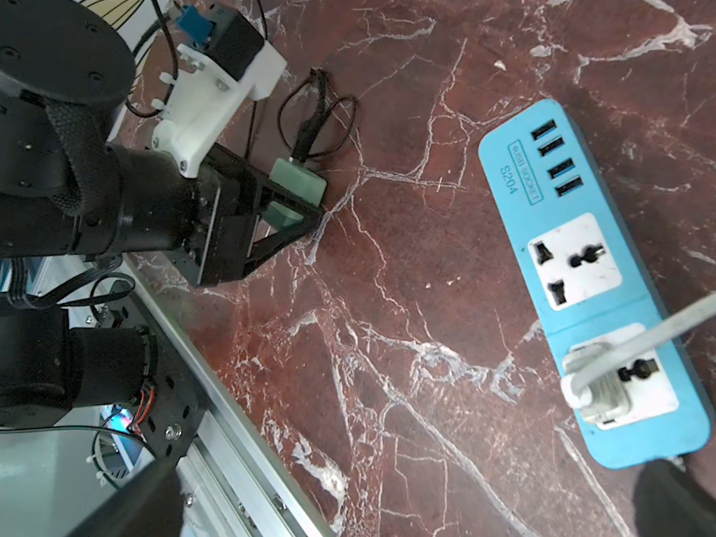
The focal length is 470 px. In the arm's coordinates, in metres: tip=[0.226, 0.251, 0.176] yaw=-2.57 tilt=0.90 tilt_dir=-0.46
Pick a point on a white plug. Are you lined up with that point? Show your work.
White plug: at (596, 390)
Going straight down, the gripper lands at: (577, 418)
Gap right in the image ≈ 0.008 m
Gap up in the image ≈ 0.011 m
Image right, in the arm's axes = (cos(yaw), sin(yaw)) = (cos(-2.57), sin(-2.57)) = (-0.841, -0.541)
Image up, in the arm's axes = (-sin(yaw), cos(yaw)) = (0.541, -0.841)
Move = gap right × image right + gap up × image up = 0.008 × (-0.841, -0.541) + 0.011 × (0.541, -0.841) = (-0.001, -0.014) m
Target = tip + move = (0.226, 0.251) + (-0.001, -0.014) = (0.225, 0.237) m
Length of the move = √((-0.001)² + (-0.014)²) = 0.014 m
Lined up (within 0.02 m)? 0.014 < 0.02, so yes
